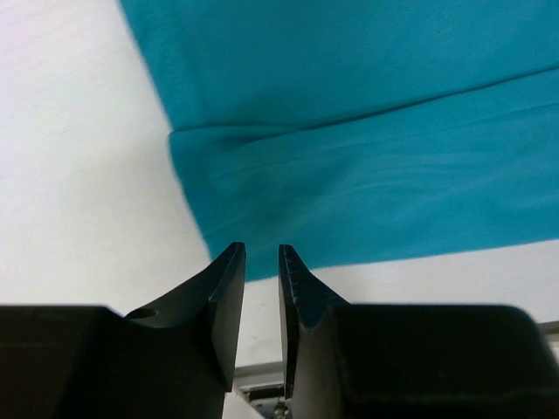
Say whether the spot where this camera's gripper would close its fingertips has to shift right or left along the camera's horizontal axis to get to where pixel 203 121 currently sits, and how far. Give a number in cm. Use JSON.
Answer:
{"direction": "left", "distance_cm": 2.6}

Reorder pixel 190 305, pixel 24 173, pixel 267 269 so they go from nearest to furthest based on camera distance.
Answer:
pixel 190 305, pixel 24 173, pixel 267 269

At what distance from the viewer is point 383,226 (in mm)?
196

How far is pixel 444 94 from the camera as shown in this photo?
14.6 cm

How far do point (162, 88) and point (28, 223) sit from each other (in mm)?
129

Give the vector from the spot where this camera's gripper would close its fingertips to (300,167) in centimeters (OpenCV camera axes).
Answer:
(1.9, -3.9, 2.2)

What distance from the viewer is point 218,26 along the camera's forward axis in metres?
0.131

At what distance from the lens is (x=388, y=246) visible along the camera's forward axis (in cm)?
20.7

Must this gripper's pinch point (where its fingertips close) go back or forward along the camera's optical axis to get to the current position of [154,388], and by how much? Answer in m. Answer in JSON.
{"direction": "back", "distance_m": 0.093}

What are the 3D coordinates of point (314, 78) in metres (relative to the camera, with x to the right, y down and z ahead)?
(0.017, -0.056, 0.143)

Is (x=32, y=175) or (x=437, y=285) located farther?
(x=437, y=285)

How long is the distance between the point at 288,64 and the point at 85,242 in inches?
6.51

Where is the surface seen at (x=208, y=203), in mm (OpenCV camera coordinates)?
(-36, -5, 190)

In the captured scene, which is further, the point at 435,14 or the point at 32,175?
the point at 32,175

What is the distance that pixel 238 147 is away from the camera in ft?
0.540

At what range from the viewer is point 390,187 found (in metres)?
0.178

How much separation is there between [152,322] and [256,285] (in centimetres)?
17.6

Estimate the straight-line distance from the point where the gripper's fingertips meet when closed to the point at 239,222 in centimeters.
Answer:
5.1

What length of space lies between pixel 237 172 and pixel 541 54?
0.448 feet

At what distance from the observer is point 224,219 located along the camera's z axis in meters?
0.197

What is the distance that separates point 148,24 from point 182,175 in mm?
71

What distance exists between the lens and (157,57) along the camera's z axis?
0.455 ft

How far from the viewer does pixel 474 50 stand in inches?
5.24

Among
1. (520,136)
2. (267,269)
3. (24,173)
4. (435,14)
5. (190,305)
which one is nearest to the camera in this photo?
(190,305)

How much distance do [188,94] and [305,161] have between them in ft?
0.205

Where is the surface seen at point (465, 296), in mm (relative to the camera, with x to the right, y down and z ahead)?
(138, 60, 243)

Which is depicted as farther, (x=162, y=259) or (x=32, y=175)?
(x=162, y=259)
